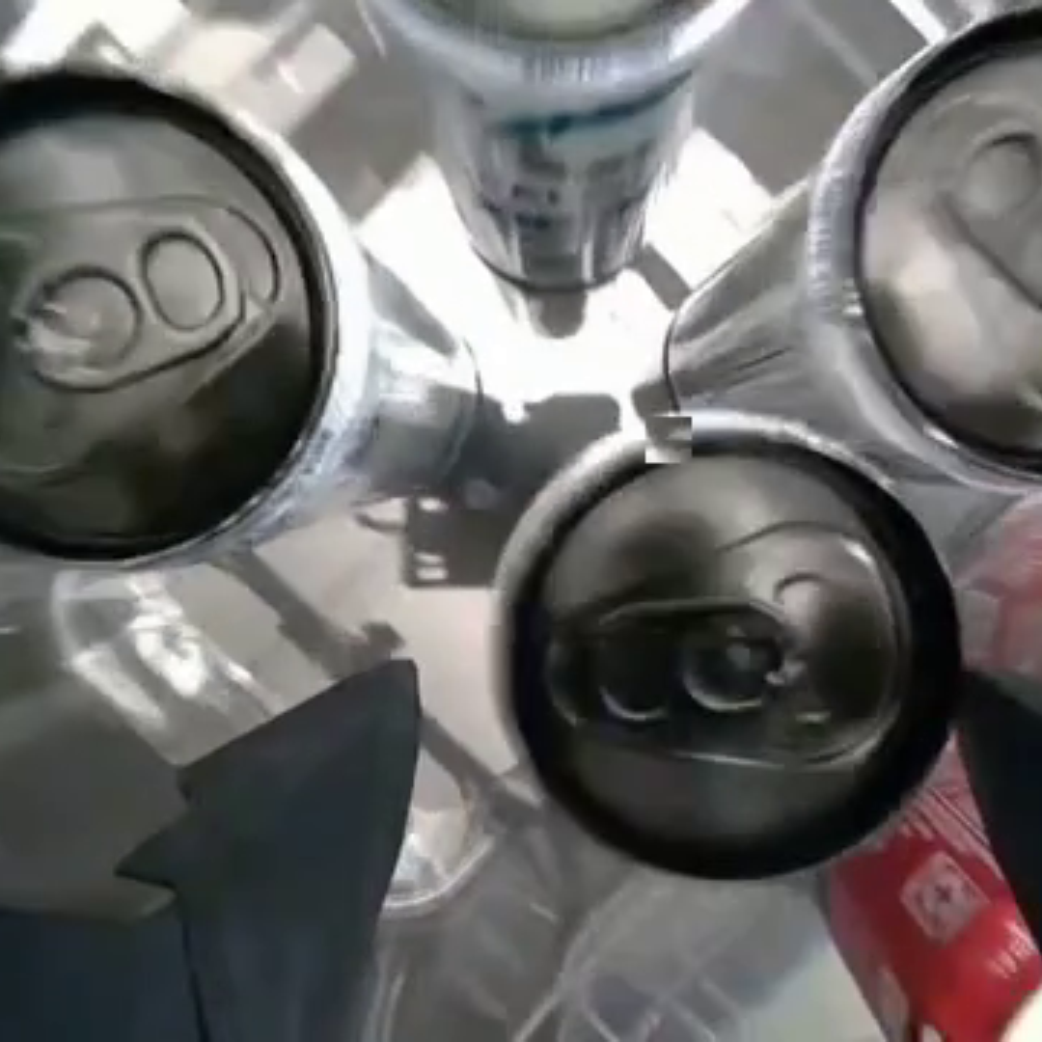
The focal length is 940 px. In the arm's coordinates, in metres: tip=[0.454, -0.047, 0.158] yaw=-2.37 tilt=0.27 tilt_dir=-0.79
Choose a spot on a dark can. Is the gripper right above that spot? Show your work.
Dark can: at (730, 644)
Going straight down, the gripper lands at: (691, 687)
Gap right in the picture ≈ 0.003 m
Gap up in the picture ≈ 0.006 m
Picture right, in the arm's axes = (cos(yaw), sin(yaw)) = (cos(-2.37), sin(-2.37)) = (-0.717, -0.697)
Picture up, in the arm's axes = (-sin(yaw), cos(yaw)) = (0.697, -0.717)
Move = gap right * picture right + gap up * picture up = 0.003 * (-0.717, -0.697) + 0.006 * (0.697, -0.717) = (0.002, -0.006) m
New position = tip + move = (0.454, -0.047) + (0.002, -0.006) = (0.456, -0.053) m
Distance to move = sqrt(0.002^2 + (-0.006)^2) = 0.006 m
Lined up (within 0.02 m)? 0.006 < 0.02, so yes
